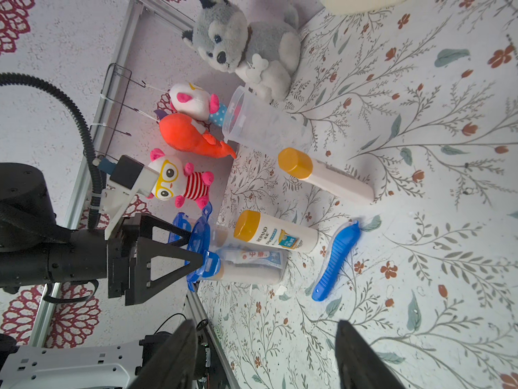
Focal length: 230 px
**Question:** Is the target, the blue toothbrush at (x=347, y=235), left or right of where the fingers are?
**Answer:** Looks like right.

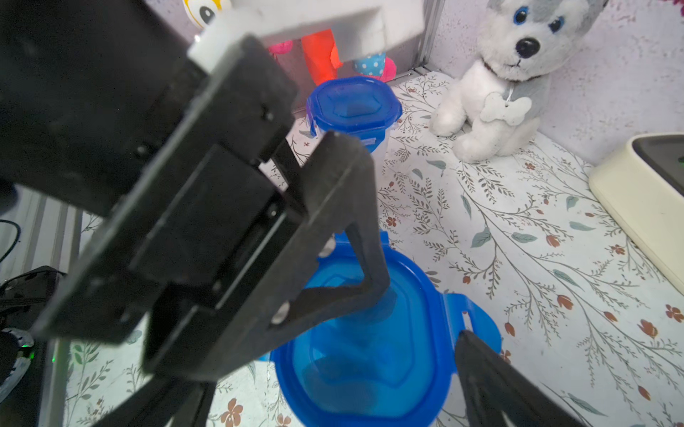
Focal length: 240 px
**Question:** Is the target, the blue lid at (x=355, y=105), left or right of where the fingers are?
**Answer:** Looks like right.

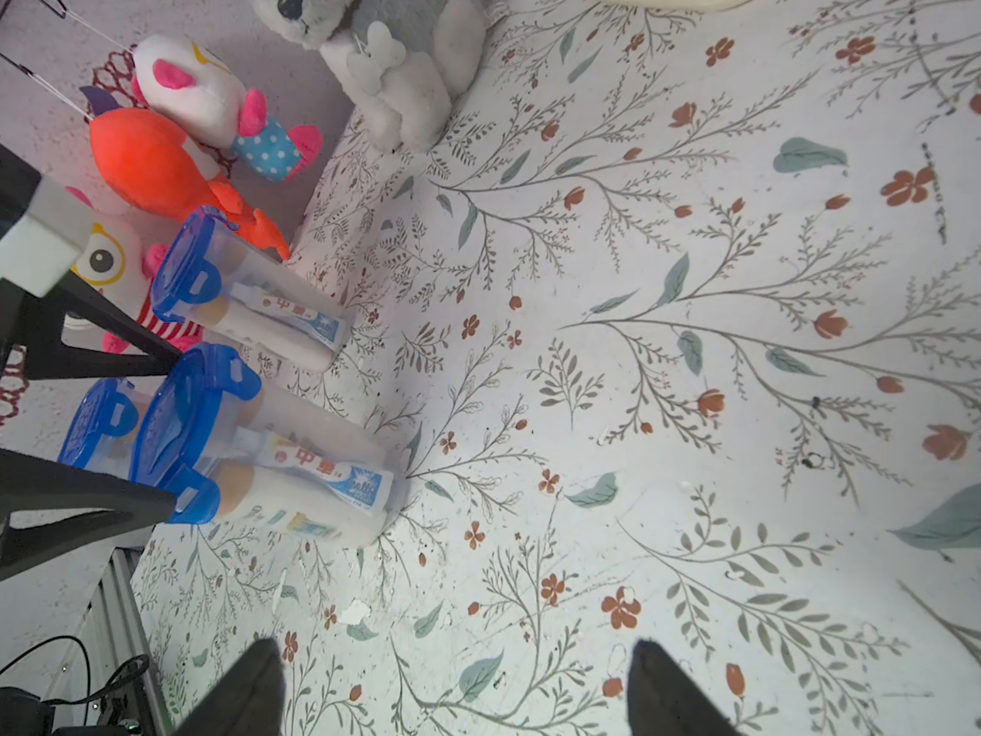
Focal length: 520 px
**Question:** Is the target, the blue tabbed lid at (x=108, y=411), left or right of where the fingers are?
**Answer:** Looks like left.

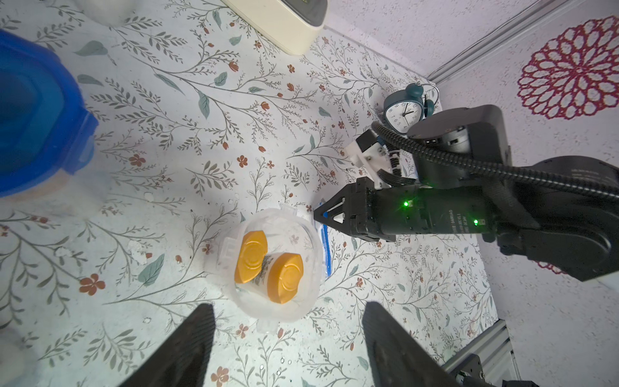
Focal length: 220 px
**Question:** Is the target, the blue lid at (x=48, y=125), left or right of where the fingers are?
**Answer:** Looks like left.

